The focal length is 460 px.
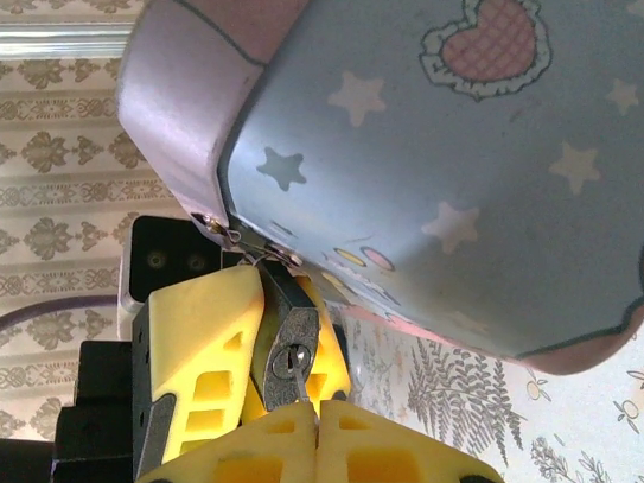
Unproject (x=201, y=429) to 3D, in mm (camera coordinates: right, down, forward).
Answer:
(-34, 52, 127)

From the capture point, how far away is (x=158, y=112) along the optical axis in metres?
0.067

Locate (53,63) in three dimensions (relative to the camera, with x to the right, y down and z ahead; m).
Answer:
(-0.445, -0.295, 0.753)

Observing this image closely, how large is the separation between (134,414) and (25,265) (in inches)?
27.85

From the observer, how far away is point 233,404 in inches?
4.99

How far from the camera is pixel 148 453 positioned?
0.123 m

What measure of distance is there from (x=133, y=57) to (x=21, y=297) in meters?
0.792

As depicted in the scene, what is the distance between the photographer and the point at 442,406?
29.7cm

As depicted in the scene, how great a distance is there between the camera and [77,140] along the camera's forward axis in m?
0.748

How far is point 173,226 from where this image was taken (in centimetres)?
21.0

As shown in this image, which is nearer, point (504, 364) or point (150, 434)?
point (150, 434)

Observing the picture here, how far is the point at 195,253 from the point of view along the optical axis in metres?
0.212

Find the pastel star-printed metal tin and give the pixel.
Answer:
[437, 166]

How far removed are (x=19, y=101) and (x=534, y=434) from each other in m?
0.855

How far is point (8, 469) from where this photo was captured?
0.189 m

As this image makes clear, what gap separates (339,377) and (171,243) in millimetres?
108

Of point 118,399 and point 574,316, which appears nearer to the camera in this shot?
point 574,316

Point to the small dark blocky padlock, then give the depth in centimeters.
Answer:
[287, 344], 11.6 centimeters

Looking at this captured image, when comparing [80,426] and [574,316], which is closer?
[574,316]

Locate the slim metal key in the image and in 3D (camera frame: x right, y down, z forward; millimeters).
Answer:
(301, 382), at (-5, 37, 122)
